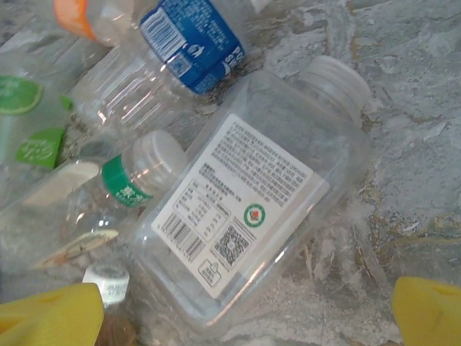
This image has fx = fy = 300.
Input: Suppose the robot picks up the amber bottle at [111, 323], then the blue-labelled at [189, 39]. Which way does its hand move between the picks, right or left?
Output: right
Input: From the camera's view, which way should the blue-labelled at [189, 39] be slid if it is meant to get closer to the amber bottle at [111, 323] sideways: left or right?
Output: left
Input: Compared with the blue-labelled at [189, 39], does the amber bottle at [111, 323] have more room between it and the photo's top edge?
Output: yes
